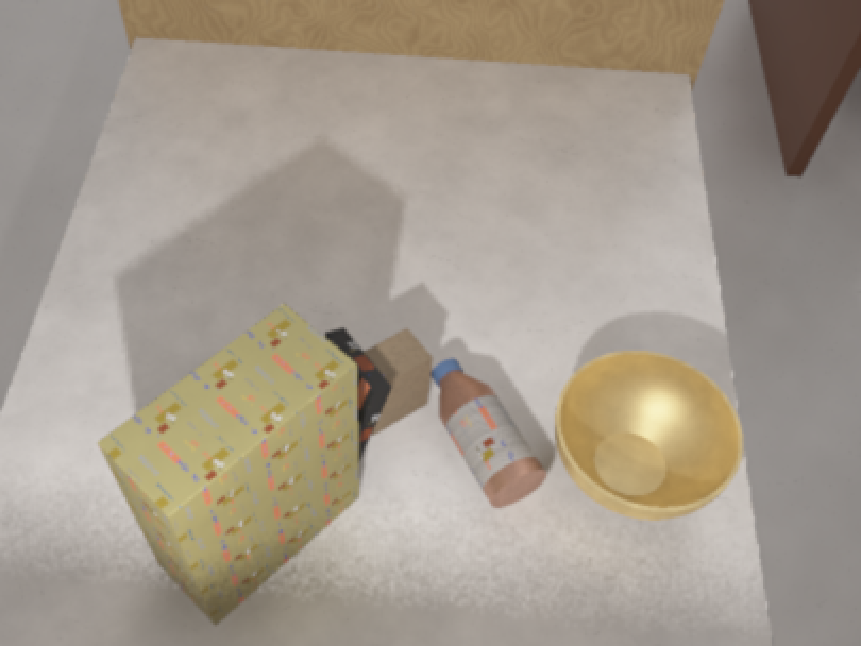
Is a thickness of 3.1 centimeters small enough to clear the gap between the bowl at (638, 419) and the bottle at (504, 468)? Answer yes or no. no
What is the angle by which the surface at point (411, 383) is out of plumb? around 1°
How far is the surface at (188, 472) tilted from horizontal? around 0°
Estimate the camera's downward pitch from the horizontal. around 53°
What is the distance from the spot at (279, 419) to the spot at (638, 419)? around 40.8 centimeters
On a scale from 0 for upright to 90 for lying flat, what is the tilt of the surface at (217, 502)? around 0°
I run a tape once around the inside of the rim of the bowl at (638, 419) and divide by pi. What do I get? around 15.8 centimeters
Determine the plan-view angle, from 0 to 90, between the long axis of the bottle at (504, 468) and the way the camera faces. around 32°
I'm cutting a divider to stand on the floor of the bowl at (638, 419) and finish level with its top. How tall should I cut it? around 7.0 centimeters
